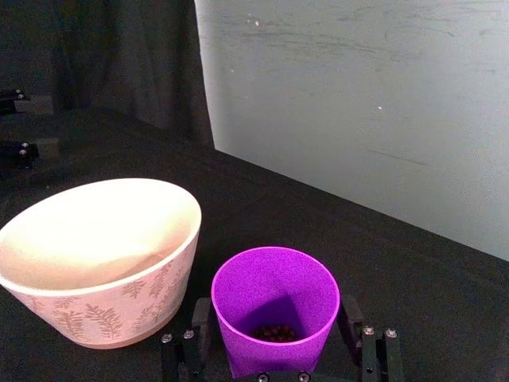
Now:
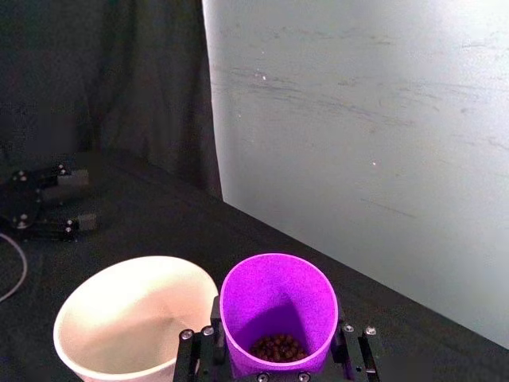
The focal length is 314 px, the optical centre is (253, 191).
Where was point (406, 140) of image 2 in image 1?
[415, 76]
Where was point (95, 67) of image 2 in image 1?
[70, 14]
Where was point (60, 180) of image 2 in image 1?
[18, 105]
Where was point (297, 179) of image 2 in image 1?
[295, 135]
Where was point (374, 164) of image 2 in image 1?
[379, 108]
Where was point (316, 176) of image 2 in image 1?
[316, 129]
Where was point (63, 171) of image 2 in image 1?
[21, 95]
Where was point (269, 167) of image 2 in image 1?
[265, 125]
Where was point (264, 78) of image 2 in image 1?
[257, 23]
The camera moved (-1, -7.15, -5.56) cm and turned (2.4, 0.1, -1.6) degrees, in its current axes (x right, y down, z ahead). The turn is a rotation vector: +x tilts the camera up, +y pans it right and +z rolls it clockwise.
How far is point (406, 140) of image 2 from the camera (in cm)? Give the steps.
Same point in image 1: (415, 76)
Lens distortion: small
Without the rotation = (415, 76) rotated by (-2.4, -0.1, 1.6) degrees = (415, 95)
Shift in y = 95 − 140 = -45 px
Pixels from centre = 95 − 191 = -96 px
Depth = (focal length × move down − pixels from centre × move ahead) ÷ shift = (314 × (-7.15) − (-96) × (-5.56)) ÷ (-45) = (-2245.1 − 533.76) ÷ (-45) = -2778.86 ÷ (-45) = 61.8 cm
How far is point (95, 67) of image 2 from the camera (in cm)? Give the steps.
Same point in image 1: (70, 14)
Lens distortion: small
Without the rotation = (70, 14) rotated by (-2.4, -0.1, 1.6) degrees = (78, 26)
Shift in y = 26 − 67 = -41 px
Pixels from centre = 26 − 191 = -165 px
Depth = (focal length × move down − pixels from centre × move ahead) ÷ shift = (314 × (-7.15) − (-165) × (-5.56)) ÷ (-41) = (-2245.1 − 917.4) ÷ (-41) = -3162.5 ÷ (-41) = 77.1 cm
